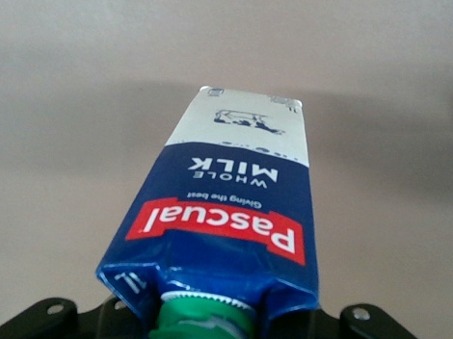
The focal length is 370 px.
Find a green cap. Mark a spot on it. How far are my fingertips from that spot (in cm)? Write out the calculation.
Where the fingertips would meet: pixel (219, 288), depth ≈ 16.4 cm
Green cap: pixel (202, 336), depth ≈ 10.2 cm
Ahead = object depth − fingertip depth = 10.2 − 16.4 = -6.2 cm
Right of the fingertips ≈ -0.1 cm
Down from the fingertips ≈ -1.0 cm
Total distance = √(ahead² + right² + down²) = √((-6.2)² + (-0.1)² + (-1.0)²) = 6.3 cm
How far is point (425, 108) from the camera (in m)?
0.441
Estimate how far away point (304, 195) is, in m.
0.138
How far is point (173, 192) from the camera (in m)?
0.129
